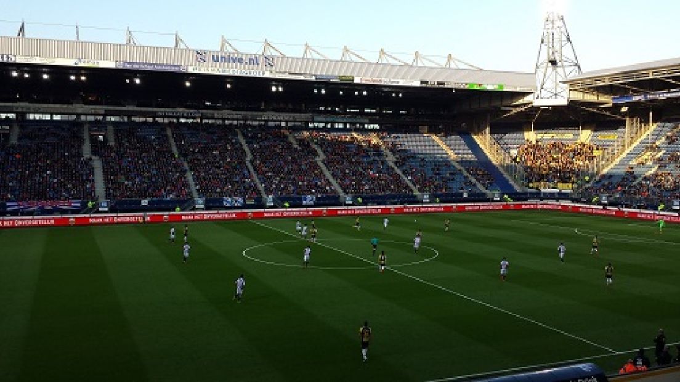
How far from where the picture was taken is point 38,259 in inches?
1348

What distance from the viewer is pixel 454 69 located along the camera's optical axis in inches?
2653

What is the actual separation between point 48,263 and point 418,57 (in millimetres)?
50392

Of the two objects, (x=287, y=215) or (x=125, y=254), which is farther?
(x=287, y=215)

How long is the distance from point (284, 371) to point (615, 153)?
71.3 metres

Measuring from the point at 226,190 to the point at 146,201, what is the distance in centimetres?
901

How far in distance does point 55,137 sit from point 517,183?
58539 mm

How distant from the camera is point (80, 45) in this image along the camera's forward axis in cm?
5372

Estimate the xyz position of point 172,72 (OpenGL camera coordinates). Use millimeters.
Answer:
(-17014, 12063, -58031)

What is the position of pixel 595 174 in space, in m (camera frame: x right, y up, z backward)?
(33.74, 2.15, -75.19)

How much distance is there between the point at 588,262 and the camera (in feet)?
114

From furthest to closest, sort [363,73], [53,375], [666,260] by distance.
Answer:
[363,73]
[666,260]
[53,375]

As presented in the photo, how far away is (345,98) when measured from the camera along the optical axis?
7925 cm

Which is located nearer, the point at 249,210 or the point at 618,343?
the point at 618,343

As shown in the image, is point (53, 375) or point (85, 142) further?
point (85, 142)

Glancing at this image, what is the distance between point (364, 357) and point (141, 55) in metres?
47.2

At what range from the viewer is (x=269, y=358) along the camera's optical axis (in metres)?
17.8

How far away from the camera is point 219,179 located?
65438mm

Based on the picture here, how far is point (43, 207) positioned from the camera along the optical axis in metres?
54.1

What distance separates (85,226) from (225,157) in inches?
862

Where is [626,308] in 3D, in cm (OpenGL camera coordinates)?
(1205, -496, -2397)

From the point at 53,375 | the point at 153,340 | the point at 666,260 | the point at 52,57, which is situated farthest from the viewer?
the point at 52,57

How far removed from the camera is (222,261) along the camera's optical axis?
111ft
